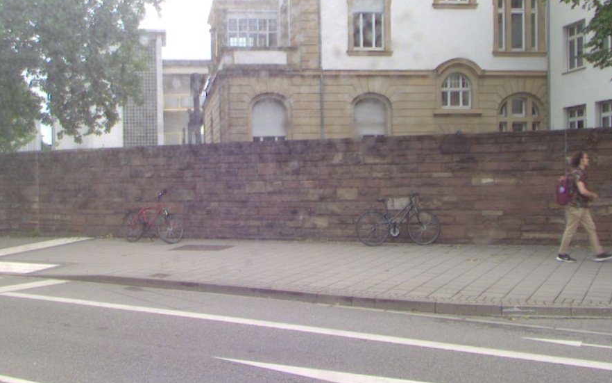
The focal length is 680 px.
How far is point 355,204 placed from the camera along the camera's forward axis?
15383 mm

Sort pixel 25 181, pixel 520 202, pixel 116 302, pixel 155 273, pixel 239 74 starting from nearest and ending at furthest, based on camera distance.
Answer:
pixel 116 302 < pixel 155 273 < pixel 520 202 < pixel 25 181 < pixel 239 74

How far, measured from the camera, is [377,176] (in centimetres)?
1522

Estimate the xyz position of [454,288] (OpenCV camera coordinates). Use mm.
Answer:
(2043, 1294, 9805)

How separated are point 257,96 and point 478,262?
19.7 m

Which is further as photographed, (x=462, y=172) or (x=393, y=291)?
(x=462, y=172)

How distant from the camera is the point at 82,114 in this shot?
26557 millimetres

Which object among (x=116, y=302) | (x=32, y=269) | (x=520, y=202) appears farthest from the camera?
(x=520, y=202)

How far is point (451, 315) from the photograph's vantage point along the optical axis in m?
8.71

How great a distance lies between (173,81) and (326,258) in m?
50.5

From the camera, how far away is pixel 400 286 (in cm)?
1002

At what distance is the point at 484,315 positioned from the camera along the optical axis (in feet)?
28.5

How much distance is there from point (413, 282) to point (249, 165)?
6767mm

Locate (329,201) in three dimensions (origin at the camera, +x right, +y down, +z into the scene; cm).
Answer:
(50, 22, 1556)

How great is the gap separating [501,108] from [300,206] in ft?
64.8

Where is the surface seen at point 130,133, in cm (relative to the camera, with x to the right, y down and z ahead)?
(-1417, -450, 5368)

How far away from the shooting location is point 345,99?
31.1 m

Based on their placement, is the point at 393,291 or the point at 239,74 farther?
the point at 239,74

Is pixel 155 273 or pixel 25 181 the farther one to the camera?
pixel 25 181

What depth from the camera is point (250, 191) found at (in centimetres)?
1613

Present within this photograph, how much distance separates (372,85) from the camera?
103 ft

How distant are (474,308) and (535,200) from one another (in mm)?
6300

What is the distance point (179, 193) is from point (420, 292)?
867 centimetres
